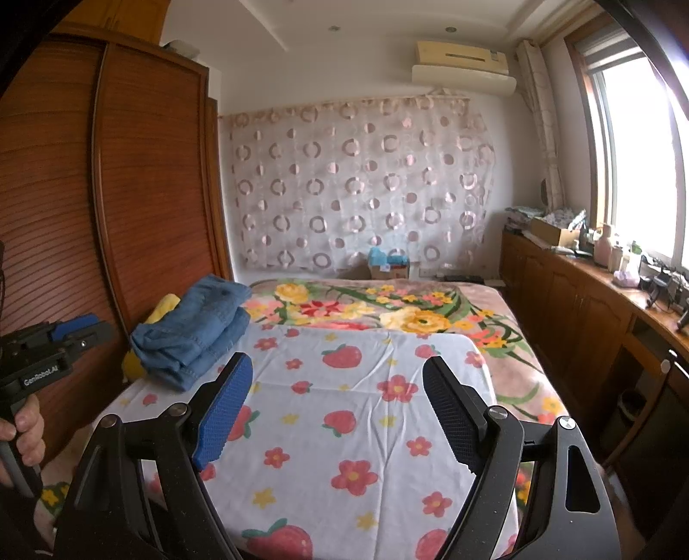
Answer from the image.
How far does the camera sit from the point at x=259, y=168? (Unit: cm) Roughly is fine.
The depth is 207 cm.
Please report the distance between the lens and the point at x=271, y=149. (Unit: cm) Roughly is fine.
Roughly 200 cm from the viewpoint.
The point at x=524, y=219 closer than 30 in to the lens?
no
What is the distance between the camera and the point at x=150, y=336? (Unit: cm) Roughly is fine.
43 cm from the camera.
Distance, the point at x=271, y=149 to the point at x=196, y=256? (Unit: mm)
Approximately 1280 mm.
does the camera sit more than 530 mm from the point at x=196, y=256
yes
